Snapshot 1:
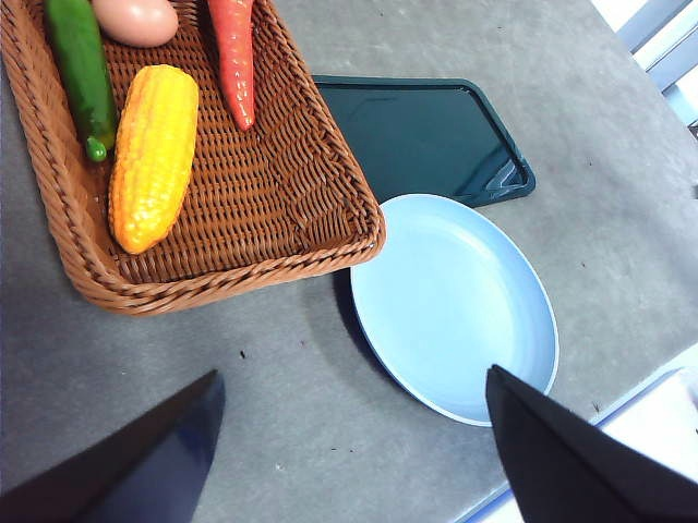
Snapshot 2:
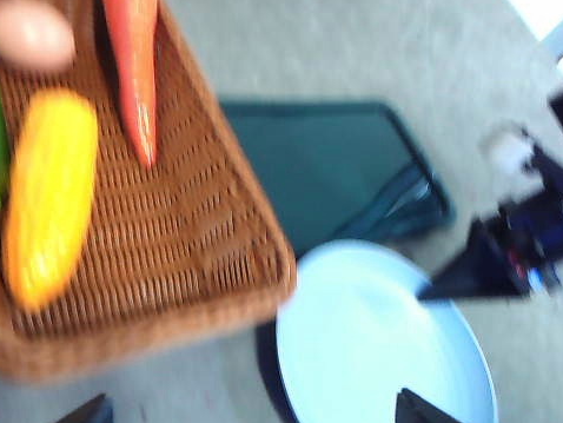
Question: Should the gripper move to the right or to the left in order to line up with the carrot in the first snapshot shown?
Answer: left

